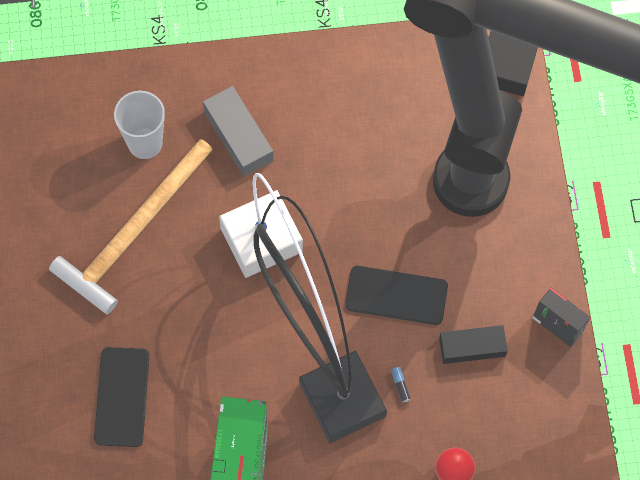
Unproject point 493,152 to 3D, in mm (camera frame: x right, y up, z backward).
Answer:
(240, 121, -2513)

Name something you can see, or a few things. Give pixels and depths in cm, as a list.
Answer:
- cup (141, 123): 275.4 cm
- battery (400, 384): 262.9 cm

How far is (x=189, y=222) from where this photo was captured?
2.723 m

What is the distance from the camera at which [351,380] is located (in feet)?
8.325

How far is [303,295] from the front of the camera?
2456 millimetres

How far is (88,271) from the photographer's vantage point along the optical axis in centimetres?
266.9

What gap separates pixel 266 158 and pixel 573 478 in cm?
65.5

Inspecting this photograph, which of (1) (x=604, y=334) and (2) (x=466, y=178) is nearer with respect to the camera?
(2) (x=466, y=178)

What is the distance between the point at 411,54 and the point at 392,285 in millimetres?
382

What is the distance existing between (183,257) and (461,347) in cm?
43.4

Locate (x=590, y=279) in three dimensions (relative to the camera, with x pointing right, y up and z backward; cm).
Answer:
(52.3, -7.6, -351.4)

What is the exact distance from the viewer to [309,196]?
2740 mm

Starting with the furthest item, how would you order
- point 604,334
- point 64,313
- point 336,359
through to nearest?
point 604,334 > point 64,313 > point 336,359

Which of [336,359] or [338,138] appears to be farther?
[338,138]

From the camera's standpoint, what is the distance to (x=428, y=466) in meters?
2.604

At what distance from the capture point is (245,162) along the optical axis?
106.82 inches

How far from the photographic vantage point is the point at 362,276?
8.825 feet

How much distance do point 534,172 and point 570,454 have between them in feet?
1.434
